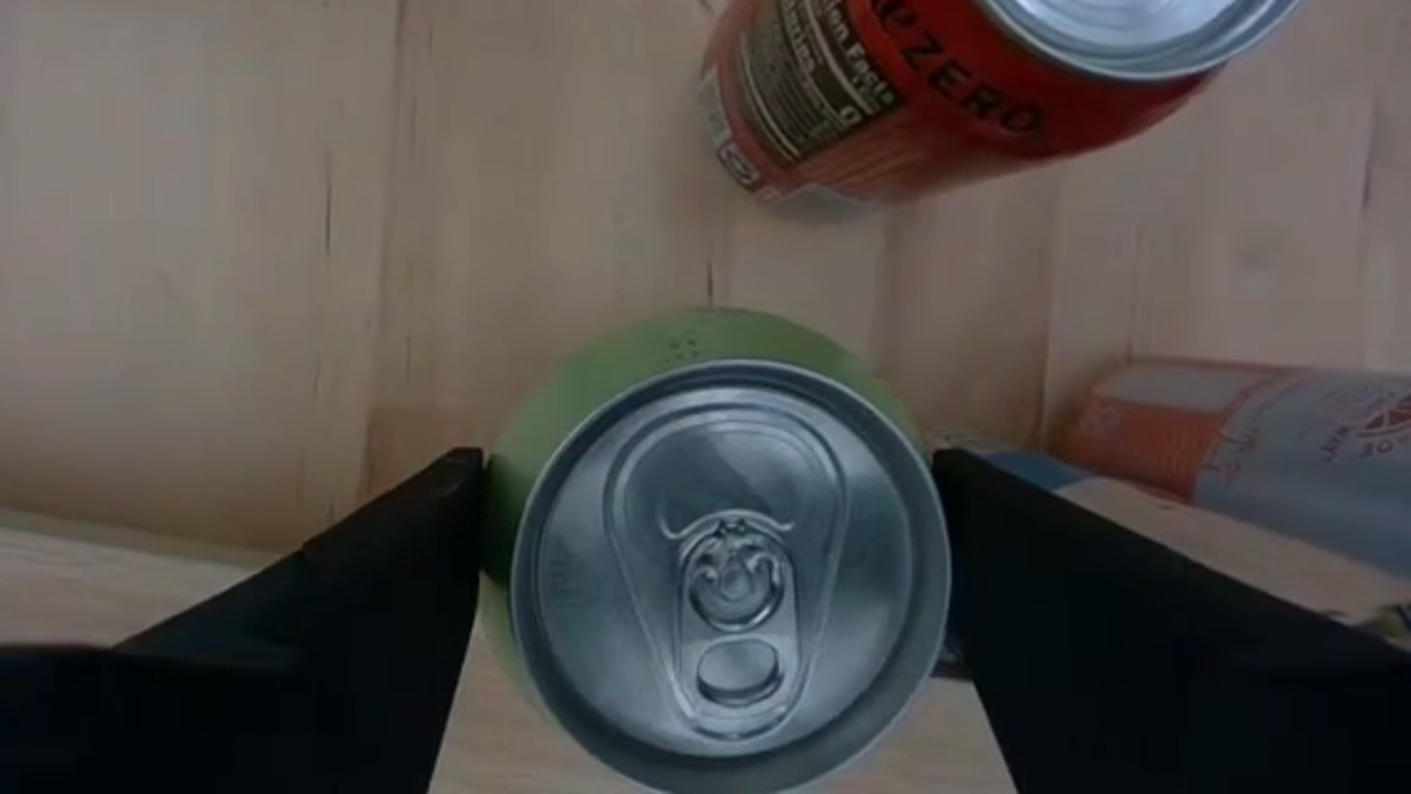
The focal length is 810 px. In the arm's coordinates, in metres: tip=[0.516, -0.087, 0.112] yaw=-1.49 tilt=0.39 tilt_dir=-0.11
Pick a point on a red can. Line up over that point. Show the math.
Red can: at (965, 33)
Where the gripper would land: (710, 493)
Offset right in the image: about 0.030 m
Offset up in the image: about 0.059 m
Image right, in the arm's axes = (cos(yaw), sin(yaw)) = (cos(-1.49), sin(-1.49)) = (0.081, -0.997)
Image up, in the arm's axes = (-sin(yaw), cos(yaw)) = (0.997, 0.081)
Move = offset right * image right + offset up * image up = 0.030 * (0.081, -0.997) + 0.059 * (0.997, 0.081) = (0.061, -0.025) m
New position = tip + move = (0.516, -0.087) + (0.061, -0.025) = (0.577, -0.112) m
Distance to move = sqrt(0.061^2 + (-0.025)^2) = 0.066 m
Already lined up (within 0.02 m)? 0.066 >= 0.02, so no
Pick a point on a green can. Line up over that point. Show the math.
Green can: at (720, 560)
Where the gripper would land: (710, 493)
Offset right in the image: about 0.000 m
Offset up in the image: about -0.006 m
Image right, in the arm's axes = (cos(yaw), sin(yaw)) = (cos(-1.49), sin(-1.49)) = (0.081, -0.997)
Image up, in the arm's axes = (-sin(yaw), cos(yaw)) = (0.997, 0.081)
Move = offset right * image right + offset up * image up = 0.000 * (0.081, -0.997) + (-0.006) * (0.997, 0.081) = (-0.006, 0.000) m
New position = tip + move = (0.516, -0.087) + (-0.006, 0.000) = (0.510, -0.087) m
Distance to move = sqrt((-0.006)^2 + 0.000^2) = 0.006 m
Already lined up (within 0.02 m)? 0.006 < 0.02, so yes
